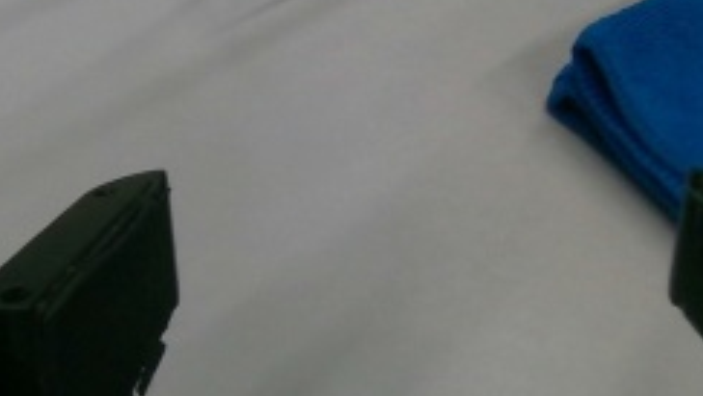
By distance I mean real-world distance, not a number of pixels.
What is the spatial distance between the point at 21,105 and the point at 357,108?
10.8 centimetres

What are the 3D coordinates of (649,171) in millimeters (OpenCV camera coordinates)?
(90, -8, 189)

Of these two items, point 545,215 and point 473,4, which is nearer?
point 545,215

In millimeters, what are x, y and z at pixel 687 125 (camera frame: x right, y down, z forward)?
(104, -22, 192)

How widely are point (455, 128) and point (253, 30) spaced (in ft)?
0.266

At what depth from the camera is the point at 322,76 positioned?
215mm

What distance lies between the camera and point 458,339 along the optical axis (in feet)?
0.560

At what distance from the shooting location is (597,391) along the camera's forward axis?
16.6 cm

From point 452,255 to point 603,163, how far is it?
0.064 metres

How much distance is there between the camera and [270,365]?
6.43 inches

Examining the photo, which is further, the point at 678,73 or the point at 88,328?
the point at 678,73

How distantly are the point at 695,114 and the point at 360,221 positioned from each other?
0.111 m

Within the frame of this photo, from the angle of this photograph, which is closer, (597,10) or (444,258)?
(444,258)

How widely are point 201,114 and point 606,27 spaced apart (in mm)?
131

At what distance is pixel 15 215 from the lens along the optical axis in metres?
0.179

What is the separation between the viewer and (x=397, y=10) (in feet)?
0.773

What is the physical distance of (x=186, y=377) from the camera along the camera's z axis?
16.0 centimetres

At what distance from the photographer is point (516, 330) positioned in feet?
0.568

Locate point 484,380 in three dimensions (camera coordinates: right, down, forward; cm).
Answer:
(3.5, 4.7, 16.6)

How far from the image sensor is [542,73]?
0.224 m

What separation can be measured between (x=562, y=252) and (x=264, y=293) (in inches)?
3.47

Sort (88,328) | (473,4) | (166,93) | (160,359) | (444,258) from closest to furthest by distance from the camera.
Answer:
1. (88,328)
2. (160,359)
3. (444,258)
4. (166,93)
5. (473,4)

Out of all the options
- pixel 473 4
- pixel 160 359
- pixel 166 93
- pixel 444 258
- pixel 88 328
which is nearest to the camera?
pixel 88 328
